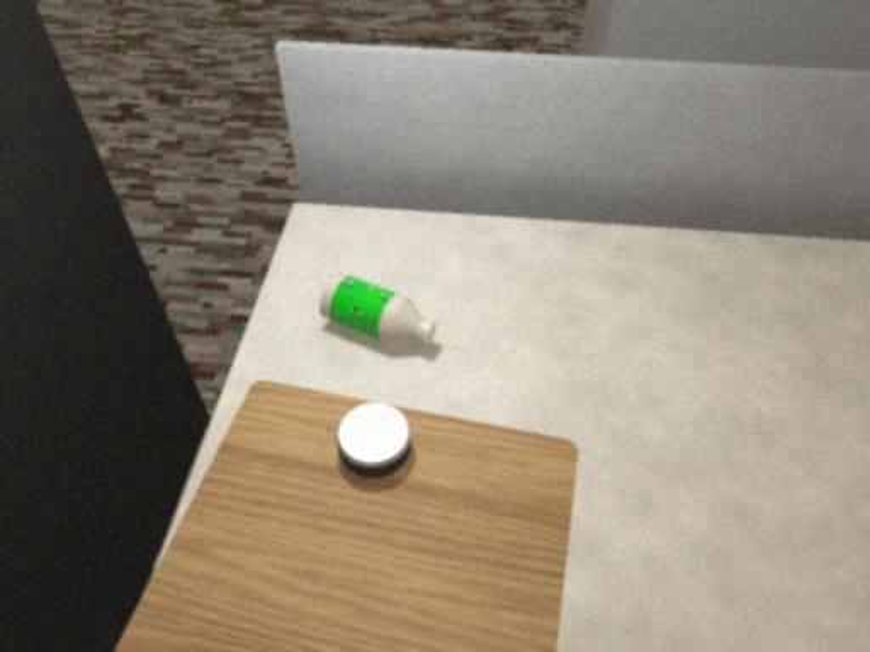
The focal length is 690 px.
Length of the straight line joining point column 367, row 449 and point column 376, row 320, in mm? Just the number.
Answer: 179
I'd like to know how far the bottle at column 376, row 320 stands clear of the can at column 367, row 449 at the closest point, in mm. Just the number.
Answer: 98
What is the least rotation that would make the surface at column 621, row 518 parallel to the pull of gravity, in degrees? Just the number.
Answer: 90
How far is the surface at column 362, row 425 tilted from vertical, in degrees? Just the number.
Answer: 90
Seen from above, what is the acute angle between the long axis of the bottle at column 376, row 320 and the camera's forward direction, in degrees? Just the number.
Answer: 63
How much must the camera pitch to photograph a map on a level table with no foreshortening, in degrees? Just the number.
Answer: 42
